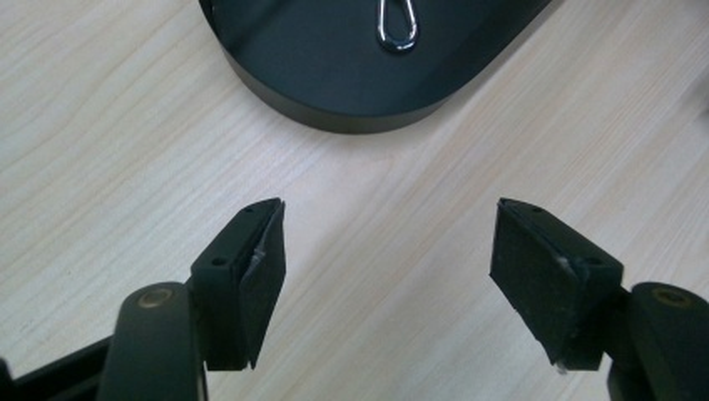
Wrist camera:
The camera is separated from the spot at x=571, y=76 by 21 centimeters.
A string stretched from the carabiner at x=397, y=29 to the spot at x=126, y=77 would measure 14 centimeters.
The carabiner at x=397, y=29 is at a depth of 20 centimeters.
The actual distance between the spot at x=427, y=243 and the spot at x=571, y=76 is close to 13 centimeters.
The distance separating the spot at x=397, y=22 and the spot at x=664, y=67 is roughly 17 centimeters.
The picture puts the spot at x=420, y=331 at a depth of 19 centimeters.
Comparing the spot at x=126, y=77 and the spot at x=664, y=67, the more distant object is the spot at x=664, y=67.
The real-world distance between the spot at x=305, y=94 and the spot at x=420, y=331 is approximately 14 centimeters.
